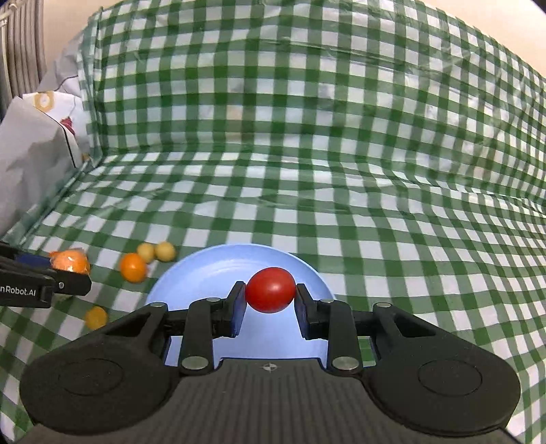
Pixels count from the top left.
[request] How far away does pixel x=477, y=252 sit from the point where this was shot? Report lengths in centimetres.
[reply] approx. 34.1 cm
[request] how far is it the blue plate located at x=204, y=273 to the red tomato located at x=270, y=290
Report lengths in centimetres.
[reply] approx. 17.9 cm
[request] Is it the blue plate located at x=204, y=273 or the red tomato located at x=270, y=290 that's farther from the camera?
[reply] the blue plate
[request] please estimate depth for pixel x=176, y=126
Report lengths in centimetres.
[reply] approx. 49.7 cm
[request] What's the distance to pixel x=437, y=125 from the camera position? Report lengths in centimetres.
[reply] approx. 44.7 cm
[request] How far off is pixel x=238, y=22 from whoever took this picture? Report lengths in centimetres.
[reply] approx. 38.7 cm
